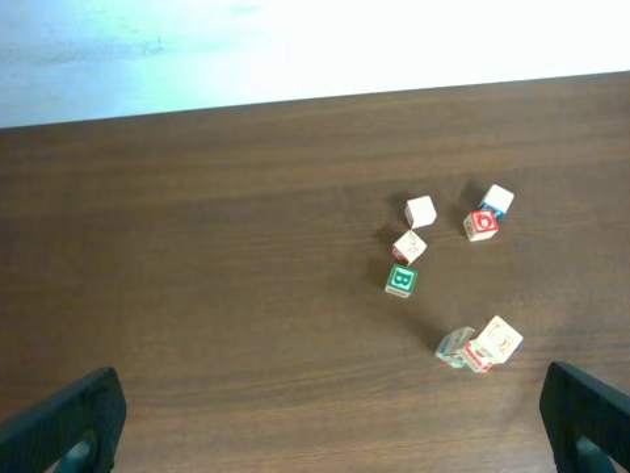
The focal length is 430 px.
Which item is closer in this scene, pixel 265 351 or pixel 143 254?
pixel 265 351

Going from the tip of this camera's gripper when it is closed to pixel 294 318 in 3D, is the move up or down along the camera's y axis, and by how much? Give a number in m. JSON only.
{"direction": "down", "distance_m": 0.069}

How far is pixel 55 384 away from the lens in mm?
528

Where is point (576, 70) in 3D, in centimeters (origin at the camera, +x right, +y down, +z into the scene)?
(40.2, -25.5, 62.9)

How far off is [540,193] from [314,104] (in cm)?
35.0

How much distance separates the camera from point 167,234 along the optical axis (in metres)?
0.59

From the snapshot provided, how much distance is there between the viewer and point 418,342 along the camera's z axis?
20.47 inches

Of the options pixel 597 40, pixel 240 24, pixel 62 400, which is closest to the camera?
pixel 62 400

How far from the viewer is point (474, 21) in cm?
52.5

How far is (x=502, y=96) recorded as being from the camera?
2.074ft

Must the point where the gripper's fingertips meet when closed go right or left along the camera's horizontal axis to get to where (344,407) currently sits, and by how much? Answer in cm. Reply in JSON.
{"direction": "right", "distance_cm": 3.1}

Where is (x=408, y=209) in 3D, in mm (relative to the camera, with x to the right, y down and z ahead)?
(122, -35, 547)

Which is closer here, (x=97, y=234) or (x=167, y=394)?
(x=167, y=394)

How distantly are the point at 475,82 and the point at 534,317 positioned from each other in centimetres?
35.8

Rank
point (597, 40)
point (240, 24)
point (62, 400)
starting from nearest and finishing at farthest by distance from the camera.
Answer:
point (62, 400)
point (240, 24)
point (597, 40)

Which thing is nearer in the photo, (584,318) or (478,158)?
(584,318)

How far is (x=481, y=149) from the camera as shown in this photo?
1.982ft

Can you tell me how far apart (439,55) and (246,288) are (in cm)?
41.0

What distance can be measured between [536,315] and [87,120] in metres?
0.69

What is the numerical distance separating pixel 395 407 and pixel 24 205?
569mm

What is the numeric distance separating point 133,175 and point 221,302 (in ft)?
0.76

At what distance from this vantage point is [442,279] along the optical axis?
0.54m

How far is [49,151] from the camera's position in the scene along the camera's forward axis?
0.64 metres

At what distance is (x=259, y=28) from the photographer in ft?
1.68

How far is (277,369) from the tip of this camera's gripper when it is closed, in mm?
445

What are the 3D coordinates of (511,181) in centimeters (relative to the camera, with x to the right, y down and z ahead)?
(27.6, -7.6, 58.4)

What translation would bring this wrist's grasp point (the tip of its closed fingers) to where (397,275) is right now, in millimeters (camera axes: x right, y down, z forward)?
(97, 13, 423)
